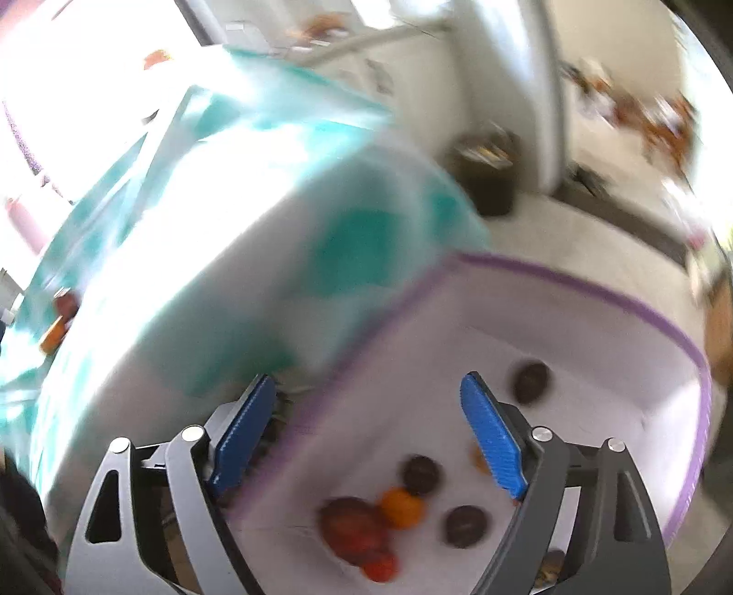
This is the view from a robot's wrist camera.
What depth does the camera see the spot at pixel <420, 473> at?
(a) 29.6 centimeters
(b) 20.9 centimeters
b

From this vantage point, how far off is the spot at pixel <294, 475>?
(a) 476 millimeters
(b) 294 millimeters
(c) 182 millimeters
c

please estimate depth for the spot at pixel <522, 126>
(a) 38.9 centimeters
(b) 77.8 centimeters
b

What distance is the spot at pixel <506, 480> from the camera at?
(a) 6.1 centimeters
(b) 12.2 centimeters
a

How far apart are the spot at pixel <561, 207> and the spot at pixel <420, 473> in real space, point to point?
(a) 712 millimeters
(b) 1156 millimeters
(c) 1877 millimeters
b

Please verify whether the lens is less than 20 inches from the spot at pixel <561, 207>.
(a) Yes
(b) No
b

